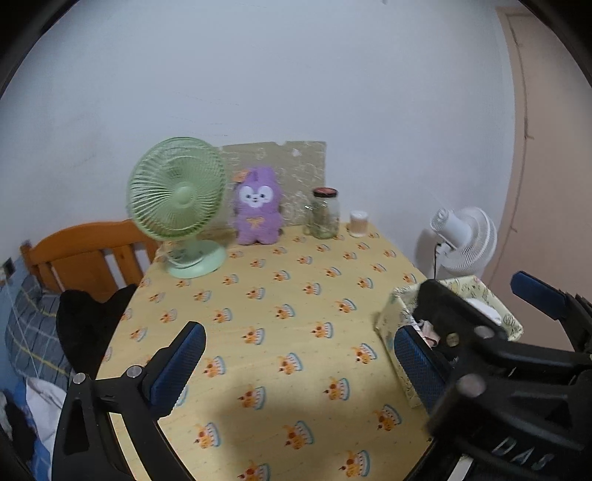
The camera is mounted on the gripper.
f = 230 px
camera to pixel (201,317) distance pls
(in cm) Digits only.
=> 39.6
What's the depth of pixel (249,405) in this frame (cm)? Digits only.
=> 25.5
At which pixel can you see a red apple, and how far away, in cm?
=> Not in the image
Where in the image do you see the yellow cake-print worktop, and how far from the camera (in cm)?
=> (281,296), 45.3 cm
